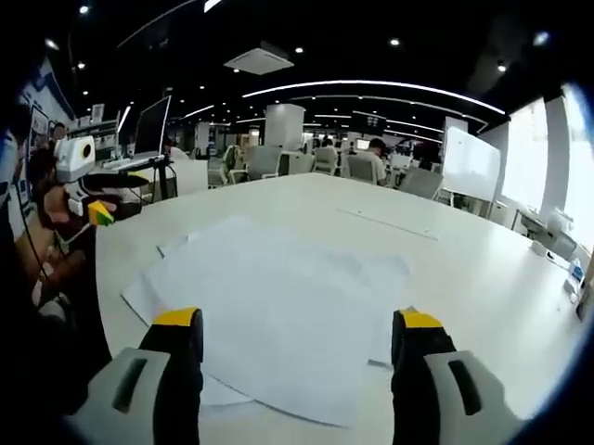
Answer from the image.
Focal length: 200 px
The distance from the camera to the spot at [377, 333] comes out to 0.17 m.
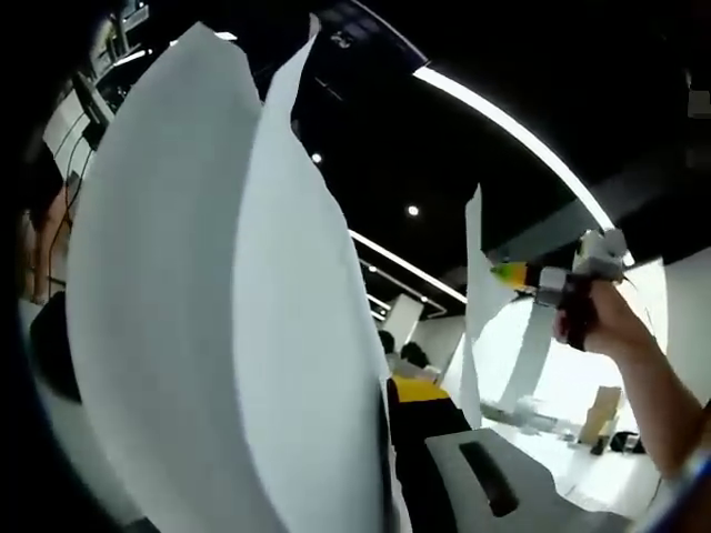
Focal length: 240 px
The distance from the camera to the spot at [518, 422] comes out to 1.77 m.
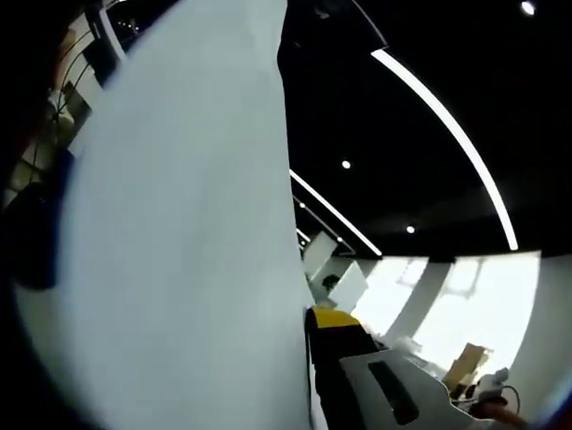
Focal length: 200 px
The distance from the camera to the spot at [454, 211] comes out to 2.02 m.
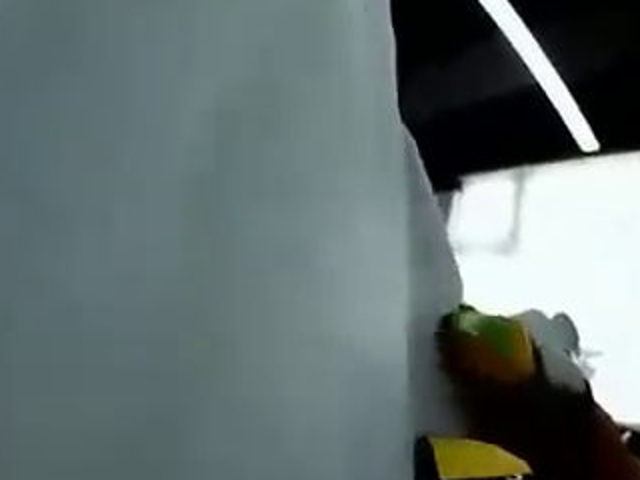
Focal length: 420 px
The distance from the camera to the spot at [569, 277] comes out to 2.43 m.
